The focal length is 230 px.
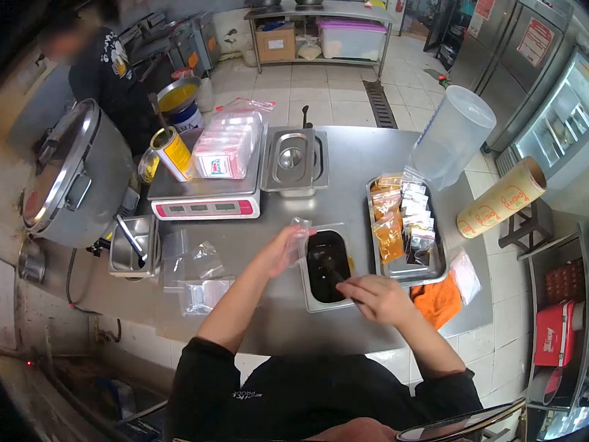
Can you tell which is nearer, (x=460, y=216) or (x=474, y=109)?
(x=474, y=109)

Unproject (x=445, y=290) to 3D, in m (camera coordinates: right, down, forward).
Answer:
(0.390, 0.184, 0.474)

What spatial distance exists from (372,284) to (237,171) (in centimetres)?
37.1

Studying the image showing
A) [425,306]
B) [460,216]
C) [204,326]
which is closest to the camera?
[204,326]

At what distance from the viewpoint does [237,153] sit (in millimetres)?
484

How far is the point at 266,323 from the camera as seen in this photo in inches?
23.04

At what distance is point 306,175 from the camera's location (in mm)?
524

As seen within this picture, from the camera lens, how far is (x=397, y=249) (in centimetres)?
52.9

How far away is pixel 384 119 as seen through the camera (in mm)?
1810

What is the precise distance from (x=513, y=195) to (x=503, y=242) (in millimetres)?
1624

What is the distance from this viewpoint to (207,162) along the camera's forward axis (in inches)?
19.41

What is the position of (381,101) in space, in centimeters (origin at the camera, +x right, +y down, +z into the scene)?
(85.8, -120.5, 192.3)

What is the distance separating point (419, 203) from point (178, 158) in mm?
630

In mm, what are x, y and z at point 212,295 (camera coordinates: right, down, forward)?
(-207, 185, 521)

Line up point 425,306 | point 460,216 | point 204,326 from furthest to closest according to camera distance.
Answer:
1. point 460,216
2. point 425,306
3. point 204,326

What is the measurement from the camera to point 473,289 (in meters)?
0.46

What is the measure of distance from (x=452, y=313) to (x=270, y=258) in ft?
1.61

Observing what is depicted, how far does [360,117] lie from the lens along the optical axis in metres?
1.80

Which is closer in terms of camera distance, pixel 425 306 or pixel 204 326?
pixel 204 326

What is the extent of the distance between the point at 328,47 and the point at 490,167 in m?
2.16

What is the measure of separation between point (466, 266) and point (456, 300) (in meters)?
0.10

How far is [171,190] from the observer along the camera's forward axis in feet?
1.83
